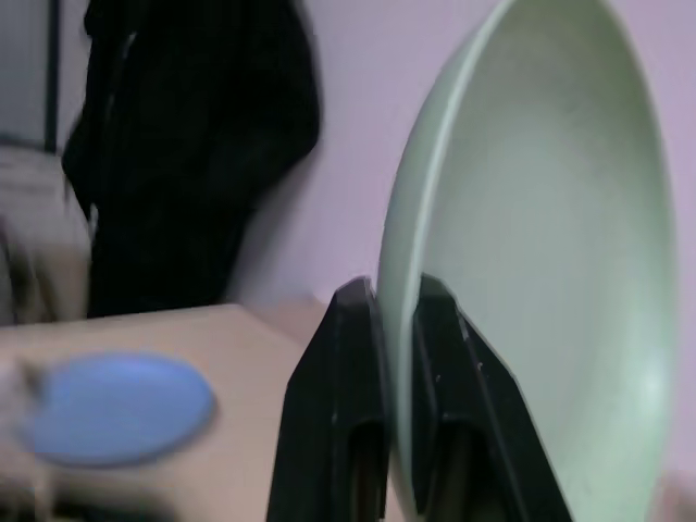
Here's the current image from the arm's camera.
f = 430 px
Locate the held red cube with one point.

This image doesn't seem to have a held red cube in it.

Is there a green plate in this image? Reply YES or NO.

YES

